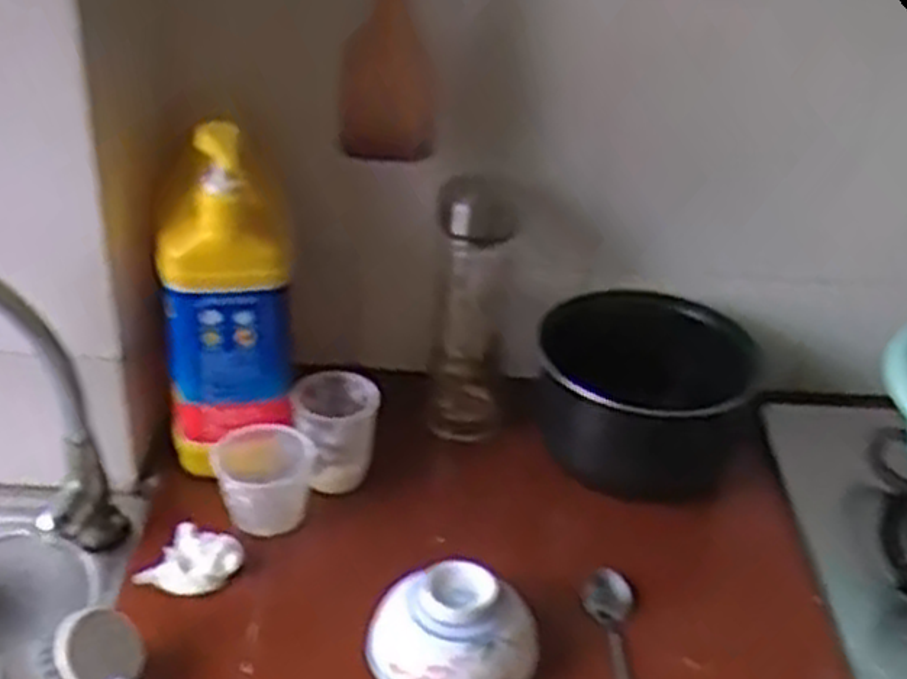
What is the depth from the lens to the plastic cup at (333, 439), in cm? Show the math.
Edge pixels: (336, 369), (336, 496)
Real size parallel to the image plane ≈ 9.7 cm
Size in the image = 496 - 369 = 127 px
Focal length ≈ 1140 px
Depth = focal length × real size / size in the image = 1140 × 9.7 / 127 = 87.1 cm
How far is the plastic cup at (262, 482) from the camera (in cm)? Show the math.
Edge pixels: (264, 424), (264, 539)
Real size parallel to the image plane ≈ 8.5 cm
Size in the image = 539 - 424 = 115 px
Depth = focal length × real size / size in the image = 1140 × 8.5 / 115 = 84.3 cm
